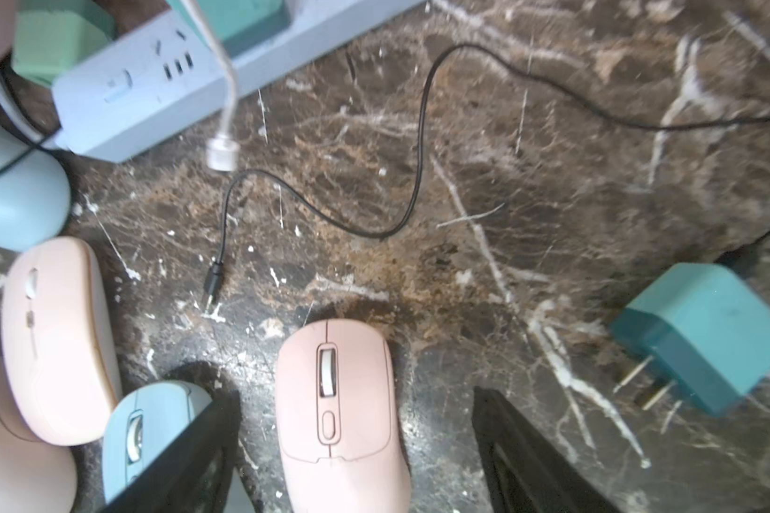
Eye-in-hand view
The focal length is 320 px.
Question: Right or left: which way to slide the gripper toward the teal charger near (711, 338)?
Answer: right

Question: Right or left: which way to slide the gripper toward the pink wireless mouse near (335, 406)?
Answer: left

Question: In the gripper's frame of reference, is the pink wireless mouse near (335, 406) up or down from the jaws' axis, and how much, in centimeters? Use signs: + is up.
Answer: -4.2

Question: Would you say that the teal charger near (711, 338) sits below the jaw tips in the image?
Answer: no

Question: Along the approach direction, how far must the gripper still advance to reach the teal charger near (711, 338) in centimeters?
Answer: 3.4

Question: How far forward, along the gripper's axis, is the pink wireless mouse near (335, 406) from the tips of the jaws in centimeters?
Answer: 3.1

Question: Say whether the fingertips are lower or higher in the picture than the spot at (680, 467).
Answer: higher

